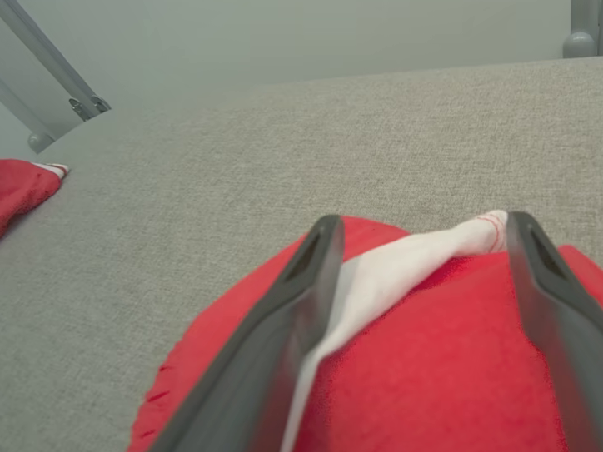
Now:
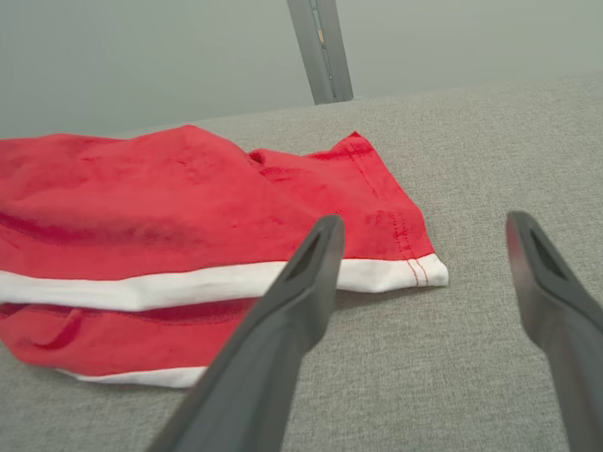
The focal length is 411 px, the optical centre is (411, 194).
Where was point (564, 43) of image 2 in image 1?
out of view
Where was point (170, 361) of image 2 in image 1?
out of view
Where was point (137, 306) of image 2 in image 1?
out of view
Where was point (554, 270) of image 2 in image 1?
on the gripper
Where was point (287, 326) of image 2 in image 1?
on the gripper
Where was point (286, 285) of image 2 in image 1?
on the gripper
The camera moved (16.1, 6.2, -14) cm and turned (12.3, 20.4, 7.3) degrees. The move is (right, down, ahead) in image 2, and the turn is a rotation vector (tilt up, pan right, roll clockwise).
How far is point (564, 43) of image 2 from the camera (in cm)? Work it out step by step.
In image 1: out of view, so can't triangulate
Estimated depth ≈ 74.6 cm
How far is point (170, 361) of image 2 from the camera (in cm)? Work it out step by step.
In image 1: out of view, so can't triangulate
Estimated depth ≈ 18.1 cm
